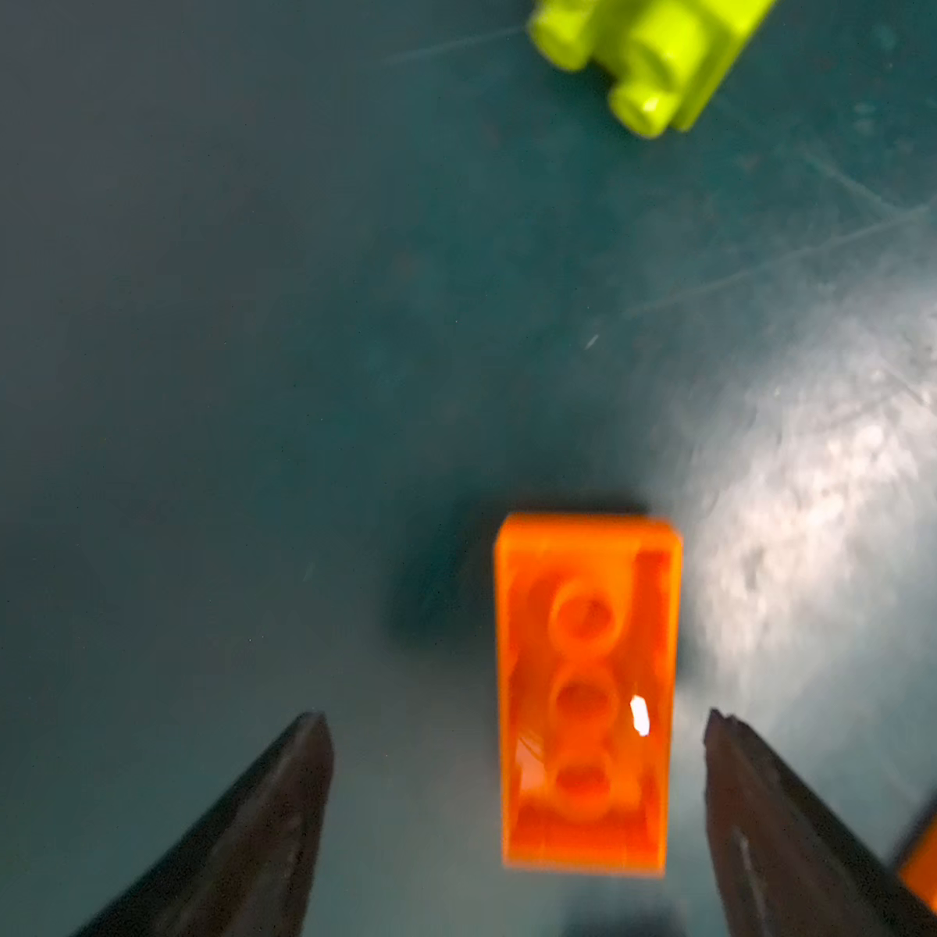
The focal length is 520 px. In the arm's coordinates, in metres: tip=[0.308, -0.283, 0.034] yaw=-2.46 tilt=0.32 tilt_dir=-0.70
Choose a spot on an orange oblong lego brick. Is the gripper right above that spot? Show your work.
Orange oblong lego brick: pixel (586, 690)
Going straight down, the gripper lands at: (523, 750)
Offset right in the picture ≈ 0.012 m
Offset up in the picture ≈ 0.011 m
Picture right, in the arm's axes = (cos(yaw), sin(yaw)) = (cos(-2.46), sin(-2.46)) = (-0.777, -0.630)
Picture up, in the arm's axes = (-sin(yaw), cos(yaw)) = (0.630, -0.777)
Move = offset right · picture right + offset up · picture up = 0.012 · (-0.777, -0.630) + 0.011 · (0.630, -0.777) = (-0.002, -0.016) m
Target = tip + move = (0.308, -0.283) + (-0.002, -0.016) = (0.306, -0.299) m
Length of the move = √((-0.002)² + (-0.016)²) = 0.016 m
Lined up (within 0.02 m)? 0.016 < 0.02, so yes
